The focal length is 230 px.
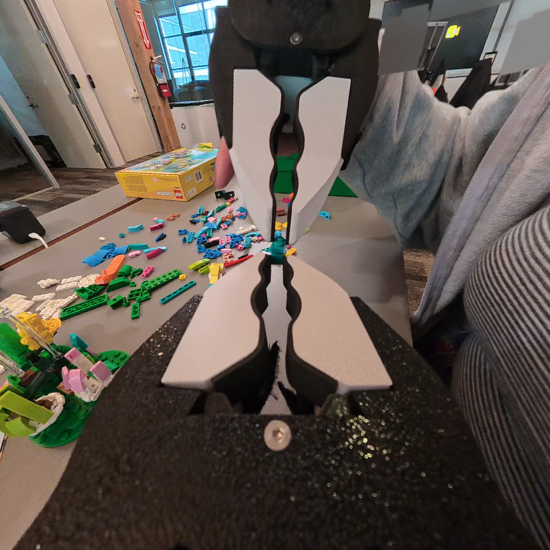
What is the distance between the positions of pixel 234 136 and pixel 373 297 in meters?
0.22

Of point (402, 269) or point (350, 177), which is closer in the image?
point (350, 177)

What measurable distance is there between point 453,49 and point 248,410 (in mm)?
5776

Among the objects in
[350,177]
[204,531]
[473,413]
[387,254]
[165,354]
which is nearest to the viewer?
[204,531]

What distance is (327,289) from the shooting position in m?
0.10

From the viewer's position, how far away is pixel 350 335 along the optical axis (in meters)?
0.08

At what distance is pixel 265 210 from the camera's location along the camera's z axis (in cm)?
13.1

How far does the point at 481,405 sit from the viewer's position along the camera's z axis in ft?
0.56

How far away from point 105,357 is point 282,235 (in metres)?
0.28

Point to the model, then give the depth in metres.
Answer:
(44,396), 0.180 metres

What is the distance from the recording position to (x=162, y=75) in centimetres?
286.9

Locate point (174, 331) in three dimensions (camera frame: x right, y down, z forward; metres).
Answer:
(-0.034, 0.019, 0.079)

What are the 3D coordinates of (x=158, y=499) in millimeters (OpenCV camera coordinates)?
(-21, 40, 41)

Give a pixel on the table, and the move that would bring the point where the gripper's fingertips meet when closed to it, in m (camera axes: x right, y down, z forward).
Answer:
[342, 267], offset (0.091, 0.000, 0.168)

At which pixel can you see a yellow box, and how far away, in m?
[169, 178], 0.512 m

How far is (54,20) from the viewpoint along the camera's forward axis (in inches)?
114.12

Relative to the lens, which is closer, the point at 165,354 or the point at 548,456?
the point at 165,354

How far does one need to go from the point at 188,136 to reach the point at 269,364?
16.139ft

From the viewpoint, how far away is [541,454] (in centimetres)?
11.5

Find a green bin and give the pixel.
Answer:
[339, 187]

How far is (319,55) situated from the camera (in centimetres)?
12.4
